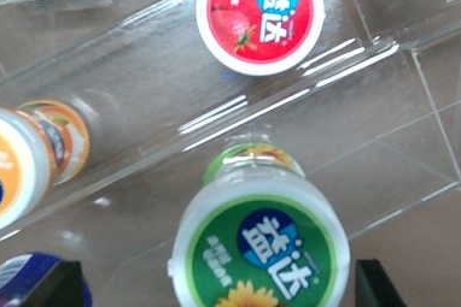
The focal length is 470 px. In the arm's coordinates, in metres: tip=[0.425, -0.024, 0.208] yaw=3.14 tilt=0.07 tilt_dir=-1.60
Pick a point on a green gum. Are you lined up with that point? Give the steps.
Green gum: pixel (260, 263)
Going straight down, the gripper lands at: (223, 264)
Error right in the image: about 0.013 m
Error up in the image: about 0.006 m
Image right, in the arm's axes = (cos(yaw), sin(yaw)) = (cos(3.14), sin(3.14)) = (-1.000, 0.002)
Image up, in the arm's axes = (-sin(yaw), cos(yaw)) = (-0.002, -1.000)
Move = error right * image right + error up * image up = 0.013 * (-1.000, 0.002) + 0.006 * (-0.002, -1.000) = (-0.013, -0.006) m
New position = tip + move = (0.425, -0.024) + (-0.013, -0.006) = (0.412, -0.030) m
Distance to move = sqrt((-0.013)^2 + (-0.006)^2) = 0.014 m
Lined up (within 0.02 m)? 0.014 < 0.02, so yes
